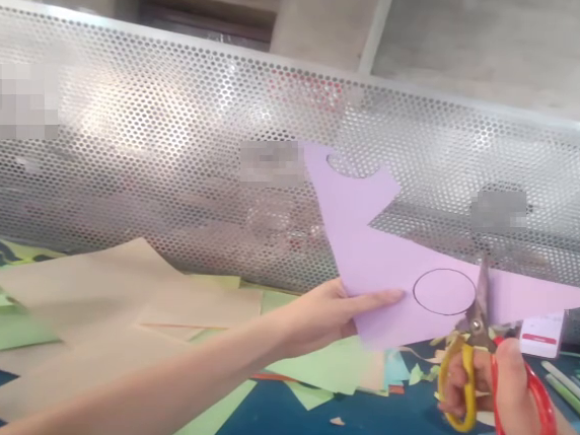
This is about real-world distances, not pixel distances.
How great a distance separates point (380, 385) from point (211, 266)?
1.347 ft

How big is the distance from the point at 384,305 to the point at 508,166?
2.886 feet

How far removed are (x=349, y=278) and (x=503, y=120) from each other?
2.846ft

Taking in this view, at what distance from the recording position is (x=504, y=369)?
17.8 cm

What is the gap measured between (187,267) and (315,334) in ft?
1.482

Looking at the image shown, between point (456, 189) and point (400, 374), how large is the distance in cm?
77.1

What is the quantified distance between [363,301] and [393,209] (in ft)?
2.429

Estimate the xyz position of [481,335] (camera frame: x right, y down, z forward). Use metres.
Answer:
(0.157, 0.129, 0.227)

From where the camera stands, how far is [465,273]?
26.1 cm

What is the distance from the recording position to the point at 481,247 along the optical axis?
930 mm

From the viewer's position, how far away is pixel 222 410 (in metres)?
0.314

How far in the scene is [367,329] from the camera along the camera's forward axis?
0.850 feet

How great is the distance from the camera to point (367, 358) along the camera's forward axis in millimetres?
395

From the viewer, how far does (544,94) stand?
1.709m

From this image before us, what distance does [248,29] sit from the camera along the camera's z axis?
218.7 cm

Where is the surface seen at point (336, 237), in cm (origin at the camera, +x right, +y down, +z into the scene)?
(4.5, 2.6, 30.1)

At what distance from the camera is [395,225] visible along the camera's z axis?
951mm

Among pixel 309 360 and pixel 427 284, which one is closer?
pixel 427 284

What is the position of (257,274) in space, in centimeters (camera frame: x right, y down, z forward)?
(-5.7, 14.4, 63.0)
